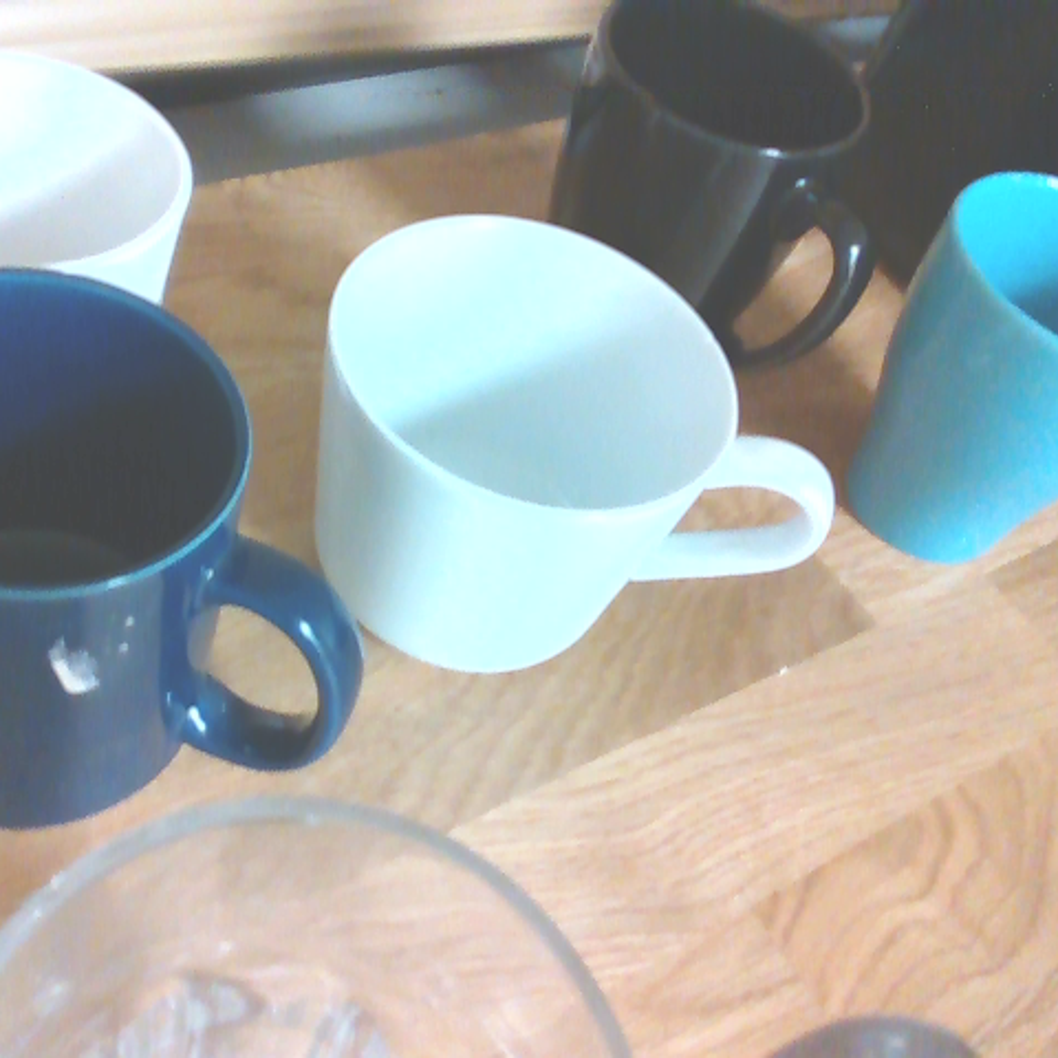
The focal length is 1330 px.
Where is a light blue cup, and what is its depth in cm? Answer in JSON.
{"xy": [984, 435], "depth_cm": 37.9}
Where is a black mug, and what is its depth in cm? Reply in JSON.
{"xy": [691, 87], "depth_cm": 42.9}
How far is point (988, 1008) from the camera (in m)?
0.331
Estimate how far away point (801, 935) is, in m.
0.331
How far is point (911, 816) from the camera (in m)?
0.361
